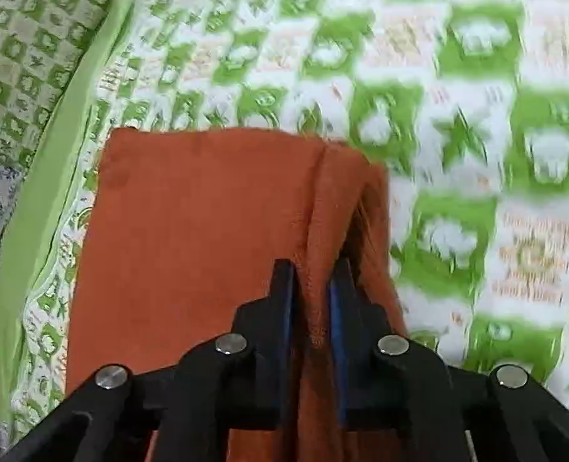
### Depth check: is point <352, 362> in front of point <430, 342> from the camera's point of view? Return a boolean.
true

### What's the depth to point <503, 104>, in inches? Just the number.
5.2

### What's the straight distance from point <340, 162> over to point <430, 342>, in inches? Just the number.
3.2

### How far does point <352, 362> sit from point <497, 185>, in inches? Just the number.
3.9

